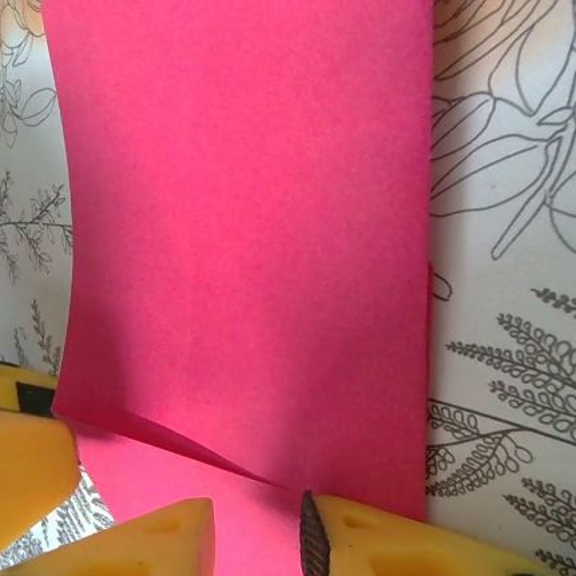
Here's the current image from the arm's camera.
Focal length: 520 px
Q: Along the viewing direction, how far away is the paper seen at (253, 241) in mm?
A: Looking through the camera, the paper seen at (253, 241) is about 91 millimeters away.
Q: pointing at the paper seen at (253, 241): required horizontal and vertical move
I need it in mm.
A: In the plane normal to the approach direction, the tool must move to align with the paper seen at (253, 241) by 2 millimeters left and 46 millimeters up.
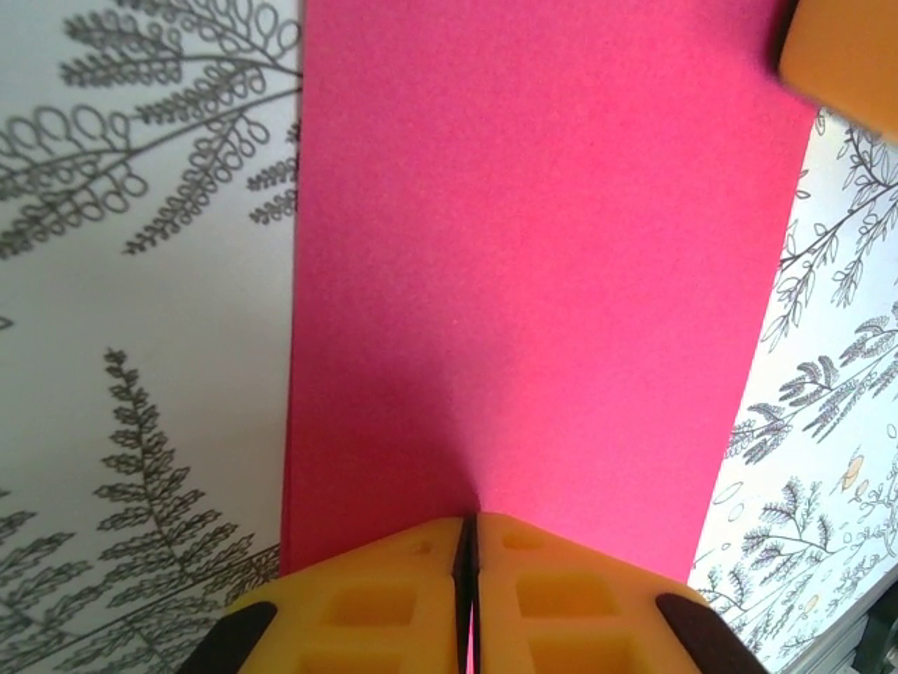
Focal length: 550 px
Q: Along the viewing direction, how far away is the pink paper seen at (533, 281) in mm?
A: Looking through the camera, the pink paper seen at (533, 281) is about 79 millimeters away.
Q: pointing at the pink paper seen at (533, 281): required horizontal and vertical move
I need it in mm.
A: In the plane normal to the approach direction, the tool must move to align with the pink paper seen at (533, 281) by 10 millimeters right and 45 millimeters up.
